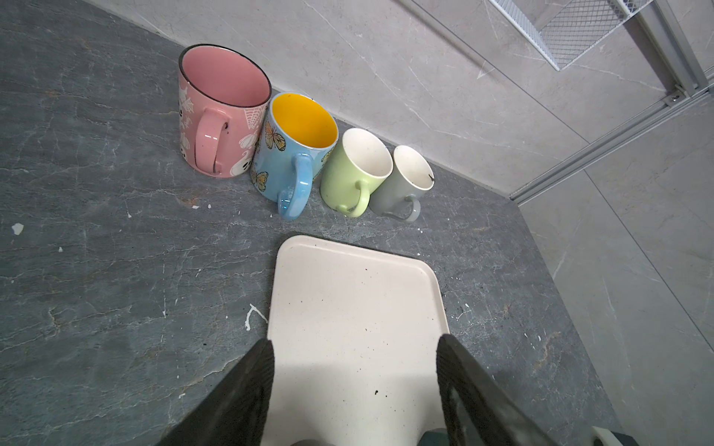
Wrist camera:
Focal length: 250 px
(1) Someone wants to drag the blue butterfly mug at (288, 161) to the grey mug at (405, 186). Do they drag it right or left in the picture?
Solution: right
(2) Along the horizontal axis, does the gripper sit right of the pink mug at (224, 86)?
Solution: Yes
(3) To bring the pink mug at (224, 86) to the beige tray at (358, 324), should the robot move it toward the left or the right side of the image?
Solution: right
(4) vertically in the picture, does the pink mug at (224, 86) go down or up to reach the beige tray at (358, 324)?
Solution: down
